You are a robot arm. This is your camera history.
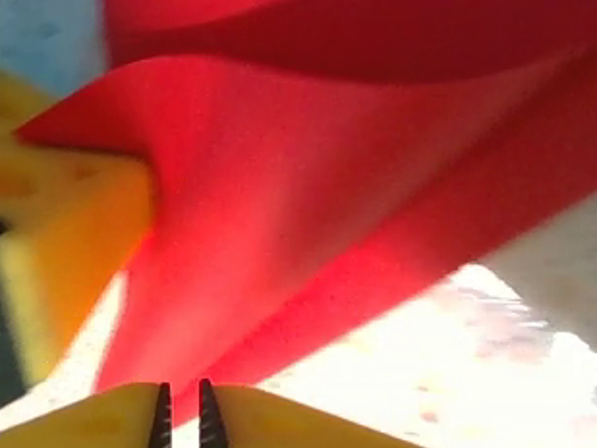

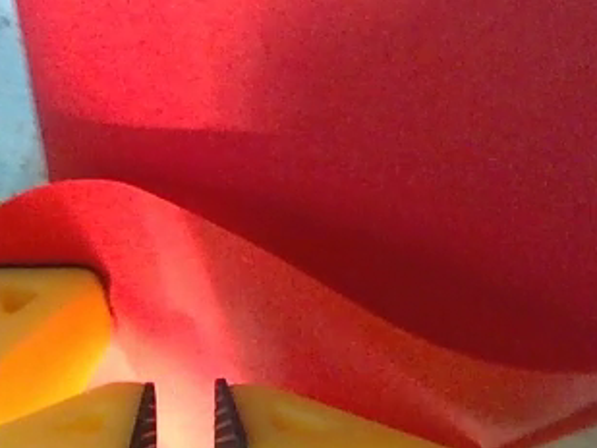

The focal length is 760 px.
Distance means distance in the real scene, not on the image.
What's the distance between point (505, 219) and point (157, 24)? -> 4.5 cm
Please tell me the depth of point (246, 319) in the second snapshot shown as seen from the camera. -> 9.8 cm
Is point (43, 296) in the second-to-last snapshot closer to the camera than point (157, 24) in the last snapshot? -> No
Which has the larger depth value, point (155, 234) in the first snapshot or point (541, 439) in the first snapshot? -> Point (155, 234) in the first snapshot
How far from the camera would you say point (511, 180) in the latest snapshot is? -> 7.1 cm
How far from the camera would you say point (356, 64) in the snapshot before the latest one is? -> 10.6 cm
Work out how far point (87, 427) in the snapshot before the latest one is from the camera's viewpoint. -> 7.6 cm
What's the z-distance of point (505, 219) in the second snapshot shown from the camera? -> 7.3 cm
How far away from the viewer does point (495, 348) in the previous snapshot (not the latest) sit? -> 11.1 cm
